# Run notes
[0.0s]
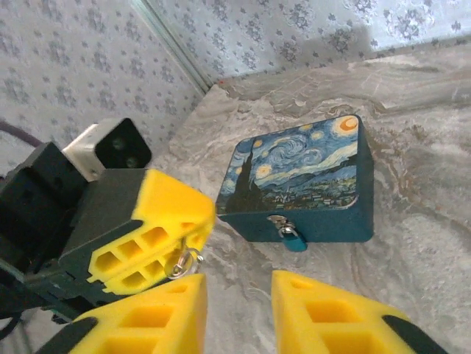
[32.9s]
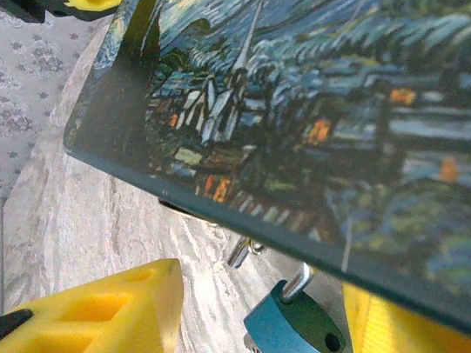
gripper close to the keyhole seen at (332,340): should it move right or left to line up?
right
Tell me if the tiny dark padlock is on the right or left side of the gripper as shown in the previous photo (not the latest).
right
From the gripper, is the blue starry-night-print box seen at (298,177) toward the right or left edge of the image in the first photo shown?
right
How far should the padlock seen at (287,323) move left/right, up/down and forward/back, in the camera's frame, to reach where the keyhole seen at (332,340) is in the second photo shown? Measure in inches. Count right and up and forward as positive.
0.5, -0.3, 0.2
